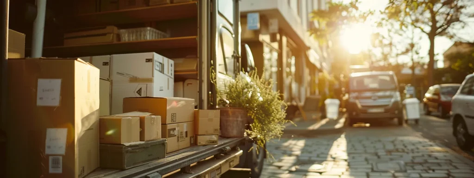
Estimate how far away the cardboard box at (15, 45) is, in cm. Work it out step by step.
Opposite edges: (16, 31), (15, 58)
Physical span ≈ 17.5 cm
Span in the image = √((16 - 15)² + (58 - 31)²) = 27 px
Focal length ≈ 380 px
Depth = focal length · physical span / span in the image = 380 · 17.5 / 27 = 246.3 cm
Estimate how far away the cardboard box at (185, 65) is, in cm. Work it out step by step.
Opposite edges: (173, 65), (197, 64)
Physical span ≈ 31.4 cm
Span in the image = √((197 - 173)² + (65 - 64)²) = 24 px
Depth = focal length · physical span / span in the image = 380 · 31.4 / 24 = 497.2 cm
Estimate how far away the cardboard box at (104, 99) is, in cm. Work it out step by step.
Opposite edges: (104, 79), (104, 115)
Physical span ≈ 30.9 cm
Span in the image = 115 - 79 = 36 px
Depth = focal length · physical span / span in the image = 380 · 30.9 / 36 = 326.2 cm
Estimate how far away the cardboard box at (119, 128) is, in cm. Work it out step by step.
Opposite edges: (99, 129), (139, 129)
Physical span ≈ 26.8 cm
Span in the image = 139 - 99 = 40 px
Depth = focal length · physical span / span in the image = 380 · 26.8 / 40 = 254.6 cm
